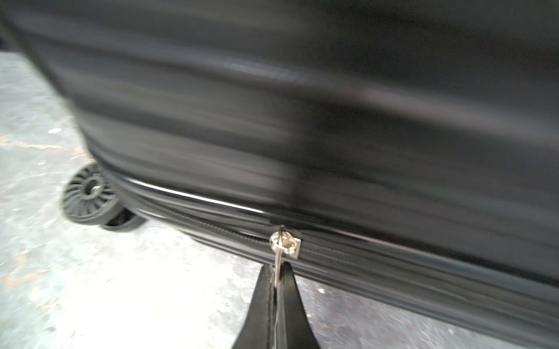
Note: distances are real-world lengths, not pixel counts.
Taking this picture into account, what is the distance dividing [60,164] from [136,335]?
195 mm

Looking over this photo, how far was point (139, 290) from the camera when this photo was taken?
16.4cm

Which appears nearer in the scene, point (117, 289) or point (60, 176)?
point (117, 289)

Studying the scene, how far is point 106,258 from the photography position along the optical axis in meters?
0.174

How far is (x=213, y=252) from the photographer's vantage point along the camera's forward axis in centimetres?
18.3

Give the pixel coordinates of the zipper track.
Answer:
[332,253]

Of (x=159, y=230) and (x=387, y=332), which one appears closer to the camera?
(x=387, y=332)

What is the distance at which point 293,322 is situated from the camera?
0.064 m

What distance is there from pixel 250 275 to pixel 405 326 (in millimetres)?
136

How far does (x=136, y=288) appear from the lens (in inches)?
6.46

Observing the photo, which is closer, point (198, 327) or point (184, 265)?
point (198, 327)

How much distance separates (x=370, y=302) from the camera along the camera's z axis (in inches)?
6.72

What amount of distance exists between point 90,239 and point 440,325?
31.8 cm

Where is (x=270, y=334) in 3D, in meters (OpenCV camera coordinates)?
(-0.002, 0.049, 0.063)

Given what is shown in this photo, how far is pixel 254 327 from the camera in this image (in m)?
0.061

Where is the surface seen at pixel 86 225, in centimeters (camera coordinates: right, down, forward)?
(-18.1, 5.0, 18.7)

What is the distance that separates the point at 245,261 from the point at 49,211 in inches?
7.78

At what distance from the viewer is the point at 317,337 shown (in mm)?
155
